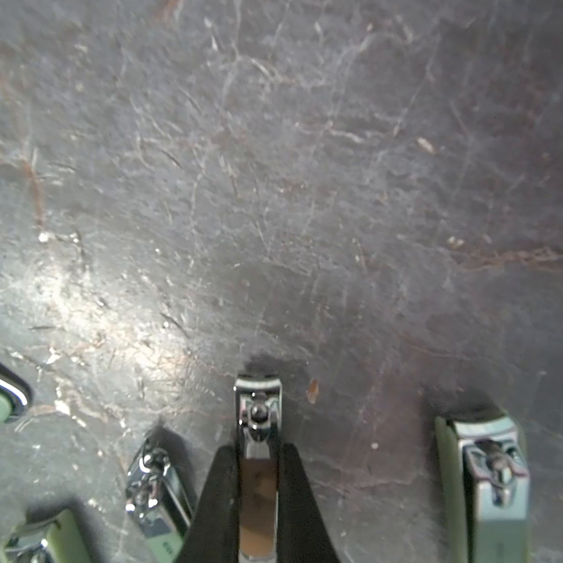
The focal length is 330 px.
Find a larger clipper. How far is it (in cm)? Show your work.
Location: (258, 393)
Endpoints: (257, 377), (257, 559)
Apparent size = 559 − 377 = 182 px
Physical size ≈ 5.1 cm
Depth = focal length × physical size / apparent size = 330 × 5.1 / 182 = 9.2 cm
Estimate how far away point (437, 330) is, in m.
0.092
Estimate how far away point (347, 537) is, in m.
0.105
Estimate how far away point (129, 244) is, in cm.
9.3
